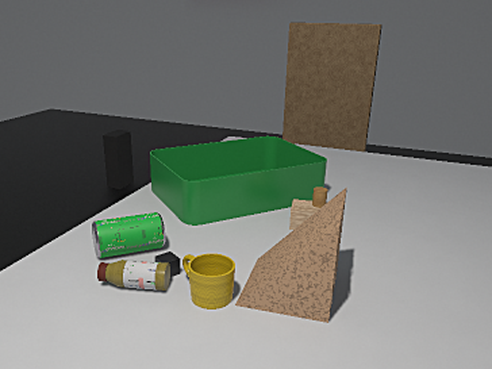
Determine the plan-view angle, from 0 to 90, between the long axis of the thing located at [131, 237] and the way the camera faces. 65 deg
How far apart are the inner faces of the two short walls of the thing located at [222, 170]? 35.2 centimetres
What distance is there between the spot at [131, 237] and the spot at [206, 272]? 16.2 centimetres
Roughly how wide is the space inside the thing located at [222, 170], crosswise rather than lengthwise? 24.7 centimetres
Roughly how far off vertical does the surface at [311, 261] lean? 0 deg
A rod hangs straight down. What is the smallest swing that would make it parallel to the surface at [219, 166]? 0 deg
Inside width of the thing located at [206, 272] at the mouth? 6.4 centimetres
